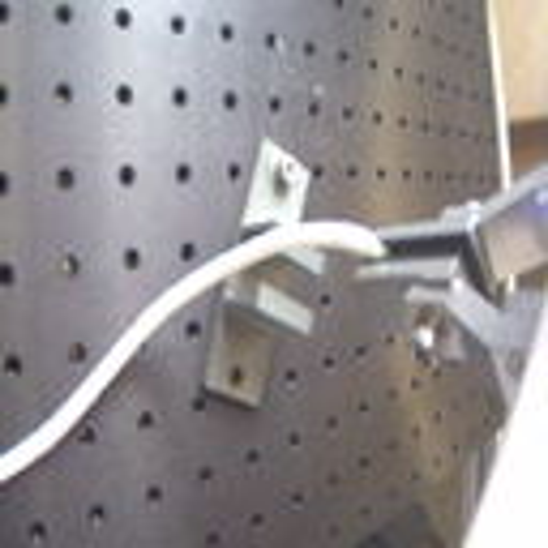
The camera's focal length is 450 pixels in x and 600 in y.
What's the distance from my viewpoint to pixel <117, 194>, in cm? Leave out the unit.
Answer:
16.6
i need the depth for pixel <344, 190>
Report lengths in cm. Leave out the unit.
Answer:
23.8
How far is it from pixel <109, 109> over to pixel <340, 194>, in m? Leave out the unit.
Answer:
0.124
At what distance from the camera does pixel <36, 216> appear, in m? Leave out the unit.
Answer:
0.148
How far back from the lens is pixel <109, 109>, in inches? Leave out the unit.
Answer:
6.4
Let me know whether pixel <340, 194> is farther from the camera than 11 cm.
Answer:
yes
